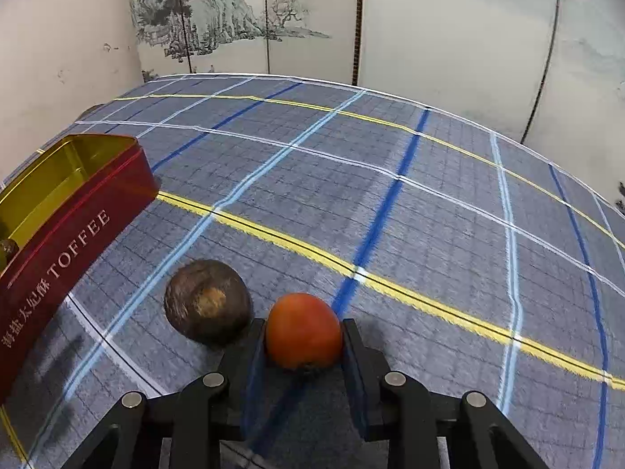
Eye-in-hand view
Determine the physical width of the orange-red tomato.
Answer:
Approx. 1.1in
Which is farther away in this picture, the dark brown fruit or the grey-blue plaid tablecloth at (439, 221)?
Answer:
The grey-blue plaid tablecloth
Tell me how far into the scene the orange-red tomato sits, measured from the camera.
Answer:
Approx. 3.9in
